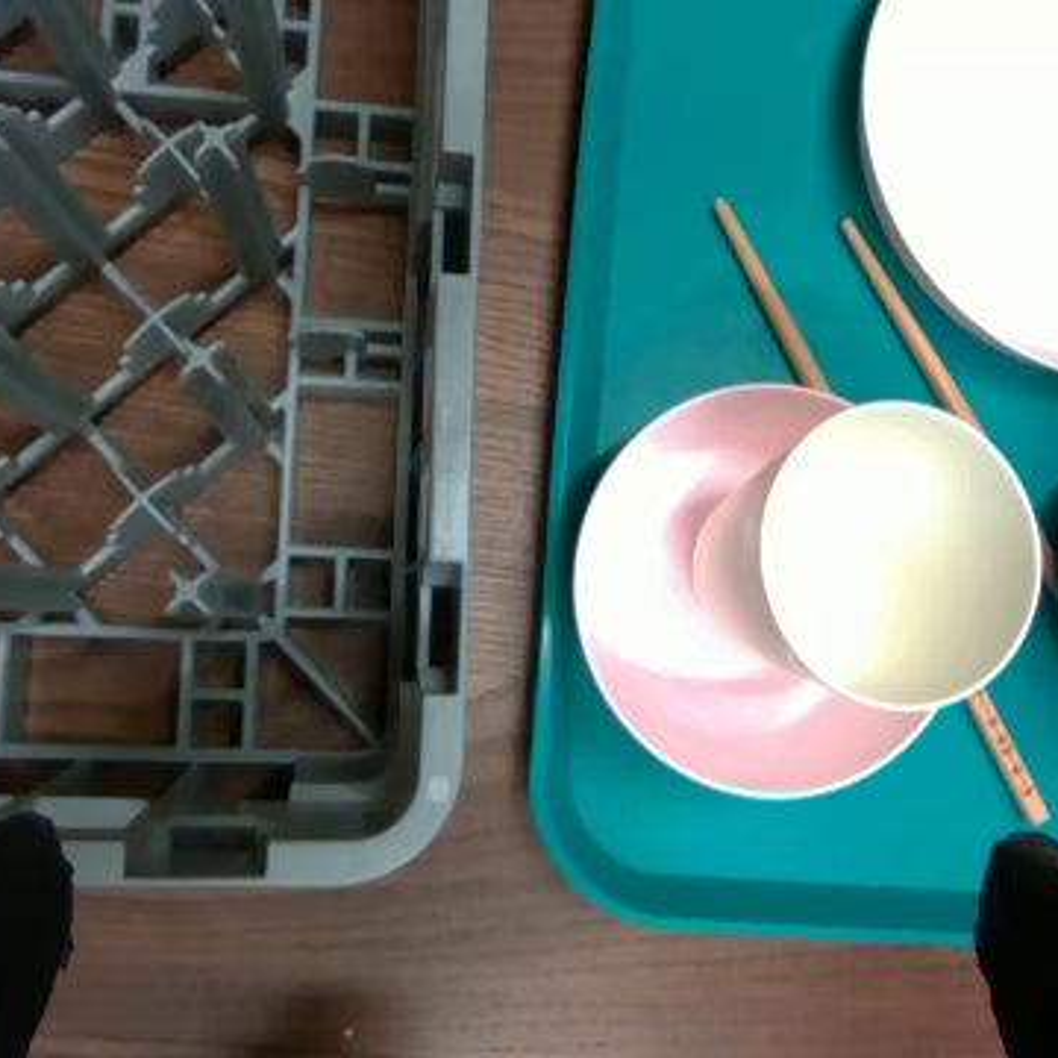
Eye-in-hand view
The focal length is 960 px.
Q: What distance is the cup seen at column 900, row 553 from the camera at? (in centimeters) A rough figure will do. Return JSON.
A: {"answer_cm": 25}
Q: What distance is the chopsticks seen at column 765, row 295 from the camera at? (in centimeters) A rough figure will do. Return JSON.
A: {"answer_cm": 33}
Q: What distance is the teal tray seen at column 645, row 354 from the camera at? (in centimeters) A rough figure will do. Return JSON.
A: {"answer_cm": 32}
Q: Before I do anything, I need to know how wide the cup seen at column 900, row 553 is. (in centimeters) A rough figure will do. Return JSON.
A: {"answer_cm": 7}
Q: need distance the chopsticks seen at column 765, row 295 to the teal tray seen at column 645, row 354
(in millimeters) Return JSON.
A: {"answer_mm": 47}
